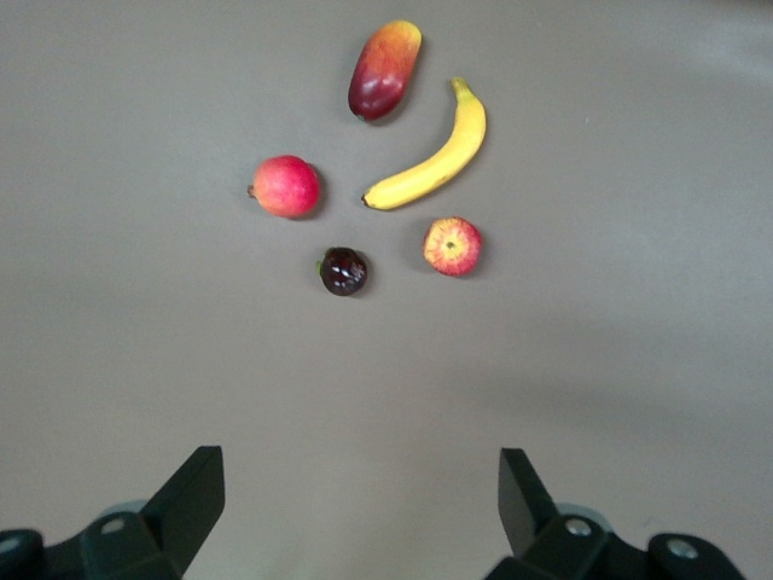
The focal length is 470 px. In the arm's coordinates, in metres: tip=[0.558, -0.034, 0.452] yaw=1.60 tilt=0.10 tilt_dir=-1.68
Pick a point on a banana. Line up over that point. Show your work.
Banana: at (404, 187)
Where the gripper would land: (416, 316)
Gap right in the picture ≈ -0.011 m
Gap up in the picture ≈ 0.160 m
Picture right, in the arm's axes = (cos(yaw), sin(yaw)) = (cos(1.60), sin(1.60)) = (-0.029, 1.000)
Picture up, in the arm's axes = (-sin(yaw), cos(yaw)) = (-1.000, -0.029)
Move = gap right × picture right + gap up × picture up = -0.011 × (-0.029, 1.000) + 0.160 × (-1.000, -0.029) = (-0.160, -0.016) m
Target = tip + move = (0.558, -0.034) + (-0.160, -0.016) = (0.398, -0.050) m
Distance to move = √((-0.160)² + (-0.016)²) = 0.161 m
Lined up before the move (within 0.02 m)? 0.161 ≥ 0.02, so no
